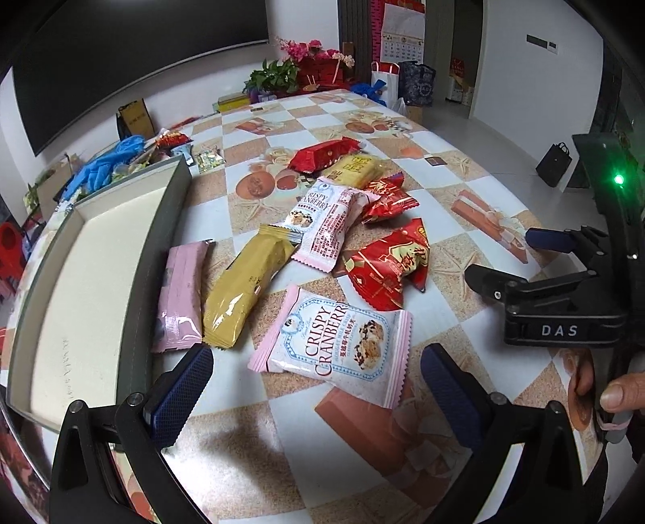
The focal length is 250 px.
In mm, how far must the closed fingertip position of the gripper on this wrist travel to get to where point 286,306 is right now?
28

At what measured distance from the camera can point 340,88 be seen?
44.19 inches

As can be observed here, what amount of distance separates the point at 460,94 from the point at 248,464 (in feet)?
13.19

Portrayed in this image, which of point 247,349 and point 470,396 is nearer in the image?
point 470,396

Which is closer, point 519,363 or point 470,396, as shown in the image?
point 470,396

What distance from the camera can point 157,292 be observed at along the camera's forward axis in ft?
0.51

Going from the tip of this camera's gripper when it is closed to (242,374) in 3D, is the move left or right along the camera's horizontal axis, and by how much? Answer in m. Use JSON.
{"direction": "left", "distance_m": 0.042}

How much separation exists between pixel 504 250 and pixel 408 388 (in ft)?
0.50

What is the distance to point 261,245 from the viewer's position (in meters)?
0.16

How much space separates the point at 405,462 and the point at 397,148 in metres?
0.32

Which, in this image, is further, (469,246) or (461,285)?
(469,246)

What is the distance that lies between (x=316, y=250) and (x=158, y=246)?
0.12 m

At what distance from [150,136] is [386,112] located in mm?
1463

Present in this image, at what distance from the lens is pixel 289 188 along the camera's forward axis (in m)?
0.23

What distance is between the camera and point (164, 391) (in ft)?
0.23

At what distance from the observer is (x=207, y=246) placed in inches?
6.95

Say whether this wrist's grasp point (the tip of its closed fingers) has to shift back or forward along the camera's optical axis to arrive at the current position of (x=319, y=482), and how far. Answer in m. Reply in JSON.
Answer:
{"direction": "back", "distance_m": 0.039}

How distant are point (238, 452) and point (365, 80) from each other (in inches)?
69.77

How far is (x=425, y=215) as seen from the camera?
7.83 inches

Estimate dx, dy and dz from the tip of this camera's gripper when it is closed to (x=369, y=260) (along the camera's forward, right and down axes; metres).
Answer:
(0.001, 0.028, -0.043)

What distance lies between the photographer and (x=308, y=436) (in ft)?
0.35

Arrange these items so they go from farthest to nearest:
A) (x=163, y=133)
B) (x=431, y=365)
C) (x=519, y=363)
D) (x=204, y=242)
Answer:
(x=163, y=133) → (x=204, y=242) → (x=519, y=363) → (x=431, y=365)

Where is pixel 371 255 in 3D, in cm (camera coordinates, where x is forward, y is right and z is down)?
(13.2, 2.9, -1.1)

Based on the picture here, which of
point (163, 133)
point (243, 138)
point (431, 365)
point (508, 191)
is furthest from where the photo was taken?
point (163, 133)

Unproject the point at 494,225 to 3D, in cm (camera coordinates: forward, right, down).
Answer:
(19.0, 17.1, -4.8)

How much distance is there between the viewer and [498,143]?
1637mm

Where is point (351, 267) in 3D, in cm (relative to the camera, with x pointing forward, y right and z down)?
(13.8, 1.9, -0.4)
